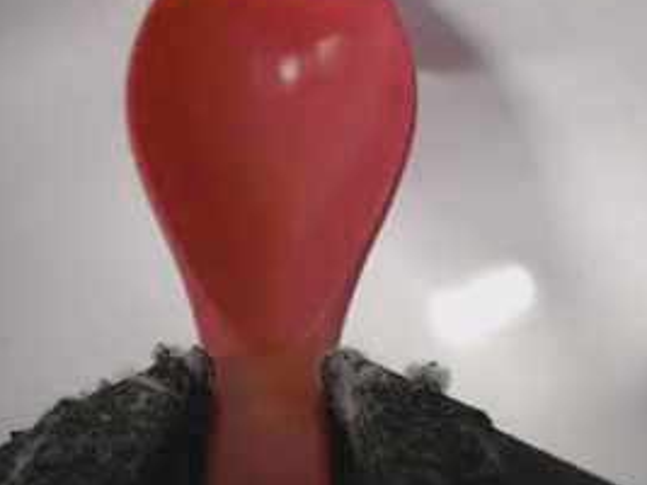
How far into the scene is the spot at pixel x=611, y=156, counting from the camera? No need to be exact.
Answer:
22 centimetres
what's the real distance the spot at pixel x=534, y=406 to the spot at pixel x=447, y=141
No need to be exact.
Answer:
4 centimetres
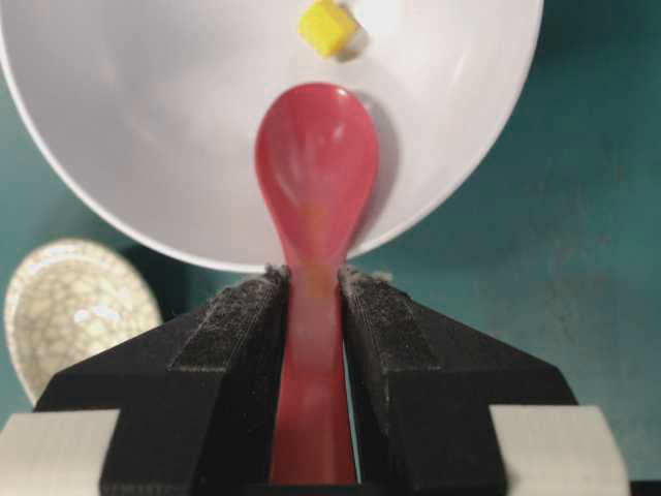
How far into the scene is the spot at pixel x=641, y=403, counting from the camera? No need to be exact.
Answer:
25 centimetres
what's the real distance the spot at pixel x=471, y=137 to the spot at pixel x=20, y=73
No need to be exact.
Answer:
13 centimetres
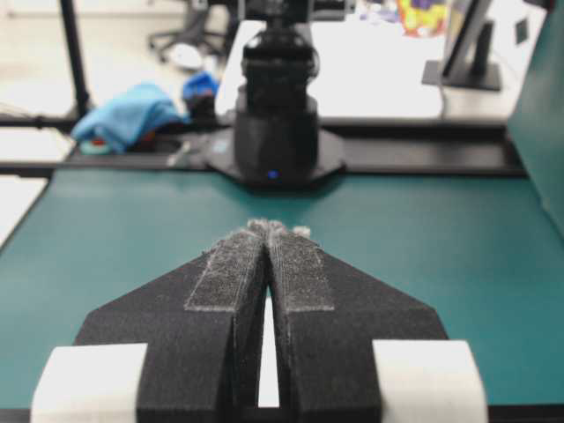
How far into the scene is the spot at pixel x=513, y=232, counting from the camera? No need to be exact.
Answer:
72 centimetres
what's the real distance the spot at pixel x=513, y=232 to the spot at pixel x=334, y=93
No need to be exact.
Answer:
69 centimetres
